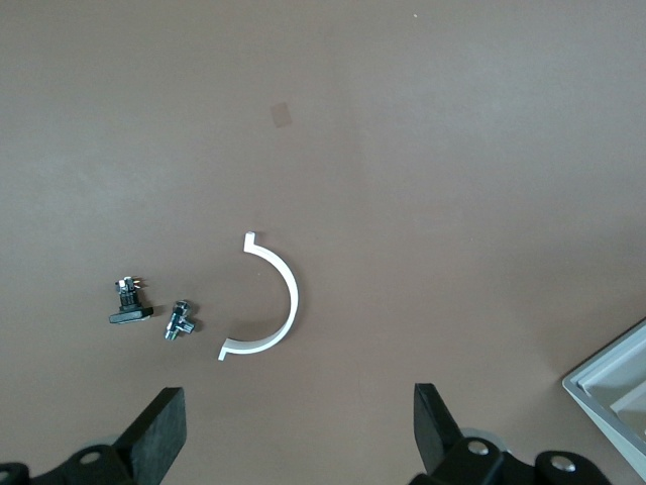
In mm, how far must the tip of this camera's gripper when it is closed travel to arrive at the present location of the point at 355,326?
420

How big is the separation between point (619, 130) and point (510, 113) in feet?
0.480

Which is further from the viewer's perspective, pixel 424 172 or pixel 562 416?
pixel 562 416

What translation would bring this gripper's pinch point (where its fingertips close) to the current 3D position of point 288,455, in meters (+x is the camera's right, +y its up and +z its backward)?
(-0.050, -0.269, -0.455)

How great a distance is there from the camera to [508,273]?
0.554m

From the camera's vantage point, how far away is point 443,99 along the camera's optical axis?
0.516 metres

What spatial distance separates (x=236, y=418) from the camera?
61.1cm

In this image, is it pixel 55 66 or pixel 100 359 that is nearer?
pixel 55 66

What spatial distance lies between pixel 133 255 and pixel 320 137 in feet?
1.050

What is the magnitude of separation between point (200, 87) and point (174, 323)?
335 mm

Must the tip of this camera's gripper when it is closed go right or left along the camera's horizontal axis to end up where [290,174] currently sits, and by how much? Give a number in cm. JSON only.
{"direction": "left", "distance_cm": 3.9}

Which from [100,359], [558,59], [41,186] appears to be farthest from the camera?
[100,359]

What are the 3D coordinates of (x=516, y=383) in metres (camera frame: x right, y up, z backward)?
(0.286, -0.205, -0.583)

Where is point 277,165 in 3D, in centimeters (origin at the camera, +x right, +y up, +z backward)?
(-6.8, 11.3, -54.0)

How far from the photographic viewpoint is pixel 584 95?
50.8 cm

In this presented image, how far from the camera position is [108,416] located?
0.619 metres

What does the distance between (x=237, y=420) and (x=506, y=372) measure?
0.418 m

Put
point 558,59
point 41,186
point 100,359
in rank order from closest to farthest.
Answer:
point 558,59 → point 41,186 → point 100,359

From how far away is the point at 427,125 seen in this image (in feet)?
1.716

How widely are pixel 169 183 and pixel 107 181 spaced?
90mm

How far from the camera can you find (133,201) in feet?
1.827

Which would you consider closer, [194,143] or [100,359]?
[194,143]

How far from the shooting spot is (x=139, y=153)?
544 millimetres

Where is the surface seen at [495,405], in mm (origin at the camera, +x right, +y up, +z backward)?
(257, -241, -591)

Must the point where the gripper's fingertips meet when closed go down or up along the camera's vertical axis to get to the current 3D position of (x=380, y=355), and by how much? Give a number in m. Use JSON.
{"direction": "down", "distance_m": 0.099}

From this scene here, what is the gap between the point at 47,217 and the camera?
56.6 cm

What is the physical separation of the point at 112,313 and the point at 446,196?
52.0 centimetres
